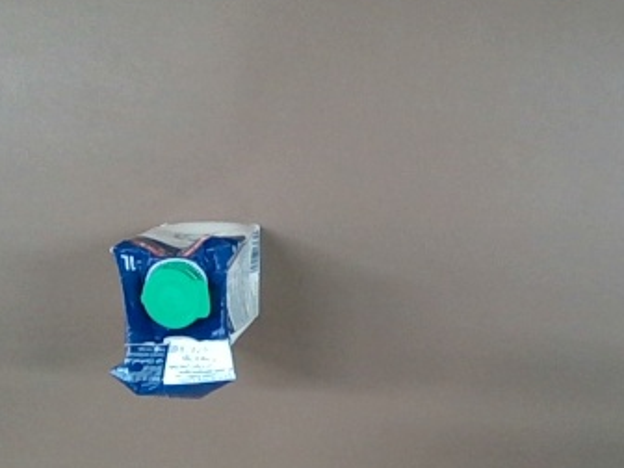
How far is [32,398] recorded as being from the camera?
0.55 metres

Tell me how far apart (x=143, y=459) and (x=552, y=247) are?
0.36m

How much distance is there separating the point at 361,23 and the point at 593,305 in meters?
0.28

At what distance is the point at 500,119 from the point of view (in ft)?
1.77

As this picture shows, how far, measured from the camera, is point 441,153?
542mm

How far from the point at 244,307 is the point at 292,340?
10.6cm

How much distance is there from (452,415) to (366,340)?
9.1 cm

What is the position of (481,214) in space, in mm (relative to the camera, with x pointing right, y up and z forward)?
(129, 14, 546)

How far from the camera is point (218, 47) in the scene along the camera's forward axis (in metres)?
0.53

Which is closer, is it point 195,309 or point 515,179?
point 195,309

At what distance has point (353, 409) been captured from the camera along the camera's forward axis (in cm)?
55.6

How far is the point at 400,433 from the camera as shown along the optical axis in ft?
1.83

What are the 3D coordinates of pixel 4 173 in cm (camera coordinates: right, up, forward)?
(-22.9, 4.5, 53.9)

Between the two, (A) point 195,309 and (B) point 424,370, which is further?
(B) point 424,370

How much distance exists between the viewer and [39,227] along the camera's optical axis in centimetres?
54.3

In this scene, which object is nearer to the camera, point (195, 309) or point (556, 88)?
point (195, 309)

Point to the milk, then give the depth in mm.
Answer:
(184, 311), 344 mm

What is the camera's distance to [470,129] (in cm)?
54.1
